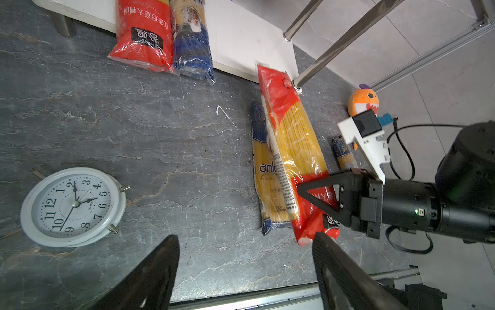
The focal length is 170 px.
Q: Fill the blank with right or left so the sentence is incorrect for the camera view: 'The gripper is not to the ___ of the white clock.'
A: right
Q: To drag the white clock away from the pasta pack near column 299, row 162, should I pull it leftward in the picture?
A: yes
